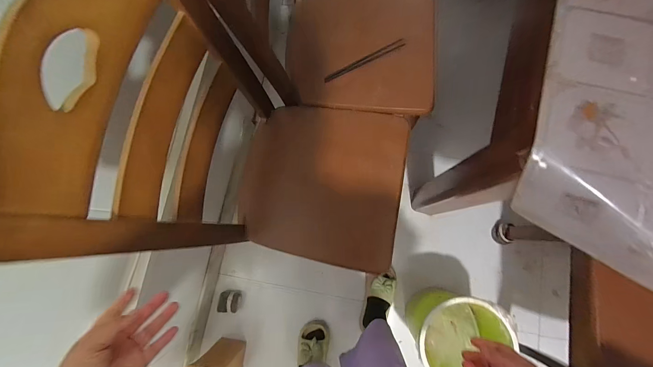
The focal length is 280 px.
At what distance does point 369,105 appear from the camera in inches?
28.79

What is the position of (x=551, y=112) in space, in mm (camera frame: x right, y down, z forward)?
(298, -94, 376)

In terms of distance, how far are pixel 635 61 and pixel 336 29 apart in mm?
630

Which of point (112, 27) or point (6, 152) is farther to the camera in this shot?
point (112, 27)

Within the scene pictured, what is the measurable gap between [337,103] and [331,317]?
2.732 feet

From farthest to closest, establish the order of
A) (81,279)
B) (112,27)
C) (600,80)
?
(81,279)
(600,80)
(112,27)

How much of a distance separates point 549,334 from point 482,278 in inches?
10.29

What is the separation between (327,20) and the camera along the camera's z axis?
0.81 metres

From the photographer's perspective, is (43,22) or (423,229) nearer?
(43,22)

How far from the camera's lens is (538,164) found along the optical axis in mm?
378

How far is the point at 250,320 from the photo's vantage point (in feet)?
3.56

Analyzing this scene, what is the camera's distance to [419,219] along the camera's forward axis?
1082 millimetres

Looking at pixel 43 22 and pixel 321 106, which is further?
pixel 321 106

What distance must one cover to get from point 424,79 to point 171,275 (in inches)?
37.78

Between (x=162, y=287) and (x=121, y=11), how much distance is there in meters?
0.81

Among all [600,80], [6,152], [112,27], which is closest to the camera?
[6,152]

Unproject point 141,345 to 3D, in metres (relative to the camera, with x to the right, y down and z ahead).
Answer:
(-0.227, 0.199, 0.348)

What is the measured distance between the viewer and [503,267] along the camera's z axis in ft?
3.61

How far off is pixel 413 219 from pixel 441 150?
0.31m

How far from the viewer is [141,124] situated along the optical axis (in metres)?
0.42

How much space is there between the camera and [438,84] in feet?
3.79

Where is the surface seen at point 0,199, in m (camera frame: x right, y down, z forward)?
(-0.301, 0.015, 0.261)

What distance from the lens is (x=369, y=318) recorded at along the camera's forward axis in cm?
97.3
